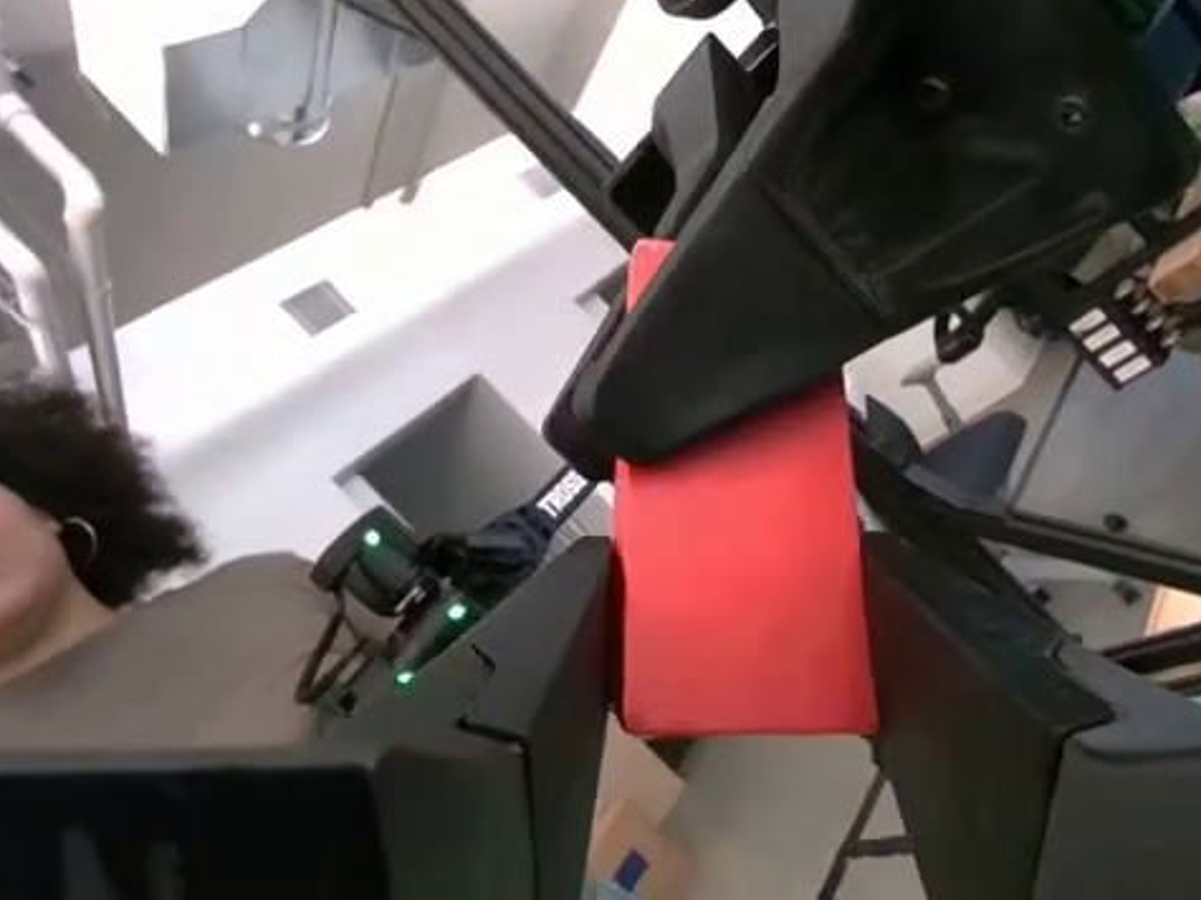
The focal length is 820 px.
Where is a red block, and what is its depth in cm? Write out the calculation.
Pixel: (737, 511)
Opposite edges: (722, 436), (750, 731)
Size in pixels = sqrt((750 - 722)^2 + (731 - 436)^2) = 296 px
True size: about 3.5 cm
Distance = focal length * true size / size in pixels = 820 * 3.5 / 296 = 9.7 cm
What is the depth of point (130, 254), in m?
3.318
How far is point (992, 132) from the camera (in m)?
0.102
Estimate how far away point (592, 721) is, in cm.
8.2
